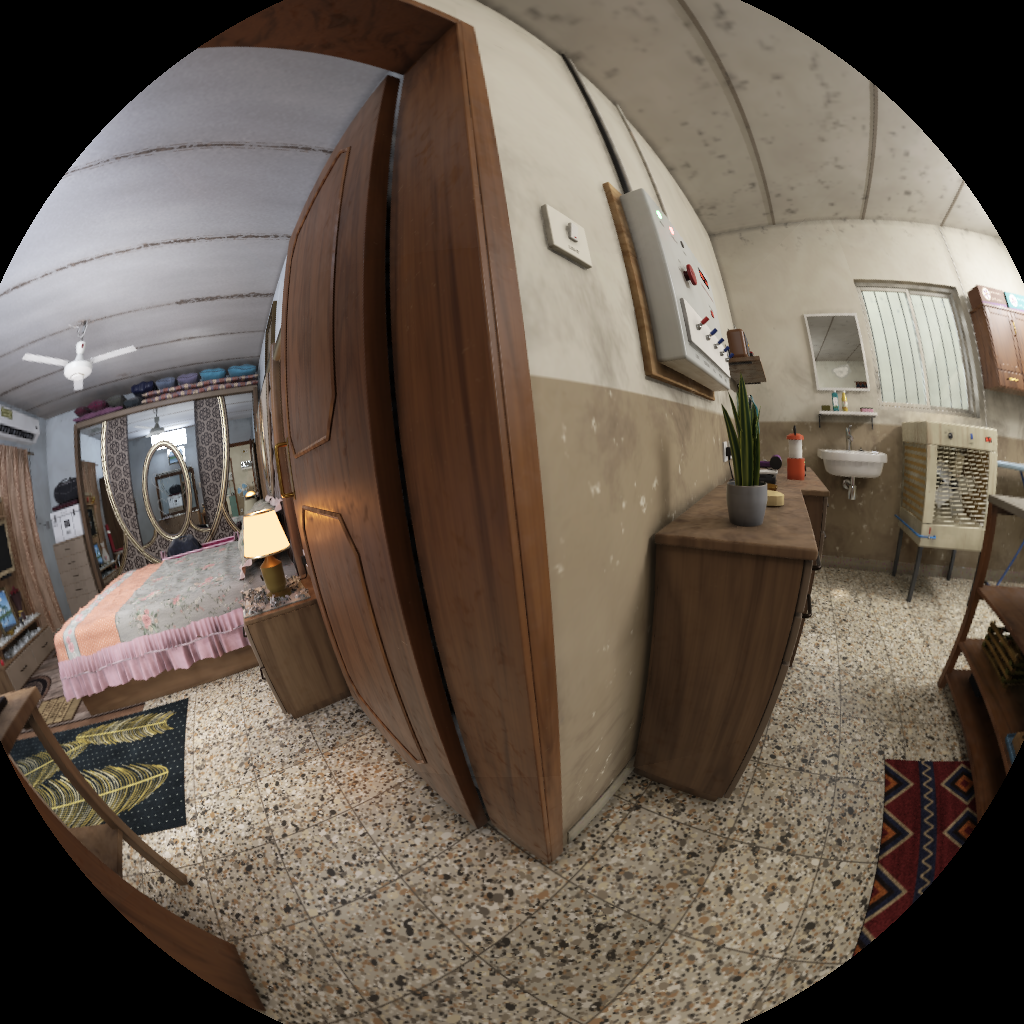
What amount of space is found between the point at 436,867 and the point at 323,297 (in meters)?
1.38

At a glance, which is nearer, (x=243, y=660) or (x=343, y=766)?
(x=343, y=766)

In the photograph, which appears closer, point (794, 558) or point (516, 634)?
point (516, 634)

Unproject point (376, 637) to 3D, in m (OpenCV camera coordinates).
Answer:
(-0.285, 0.264, 0.639)

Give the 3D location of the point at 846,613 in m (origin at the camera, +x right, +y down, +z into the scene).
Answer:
(1.862, 0.565, 1.157)

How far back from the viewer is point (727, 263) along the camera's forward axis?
1711mm

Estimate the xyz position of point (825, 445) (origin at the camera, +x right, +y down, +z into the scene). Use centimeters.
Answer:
(218.1, -46.3, 160.0)

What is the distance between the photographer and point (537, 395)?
0.37m

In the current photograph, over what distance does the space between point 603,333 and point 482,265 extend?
0.26 m

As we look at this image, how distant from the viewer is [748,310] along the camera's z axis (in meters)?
1.74

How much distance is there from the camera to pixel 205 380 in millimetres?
2655

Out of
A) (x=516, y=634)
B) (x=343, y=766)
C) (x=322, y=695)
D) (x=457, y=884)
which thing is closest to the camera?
(x=516, y=634)

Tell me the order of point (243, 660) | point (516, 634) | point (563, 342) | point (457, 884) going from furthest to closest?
point (243, 660)
point (457, 884)
point (563, 342)
point (516, 634)

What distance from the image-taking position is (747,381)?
155.8 cm

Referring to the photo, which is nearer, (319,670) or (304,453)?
(304,453)

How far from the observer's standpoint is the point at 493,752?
0.50 m

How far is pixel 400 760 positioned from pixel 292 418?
3.886ft

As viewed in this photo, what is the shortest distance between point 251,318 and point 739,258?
4.23m

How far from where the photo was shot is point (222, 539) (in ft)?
8.82

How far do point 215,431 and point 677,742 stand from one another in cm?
473.0

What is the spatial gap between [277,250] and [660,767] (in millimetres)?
3300

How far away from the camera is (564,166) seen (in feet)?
1.31

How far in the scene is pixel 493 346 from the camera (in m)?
0.31
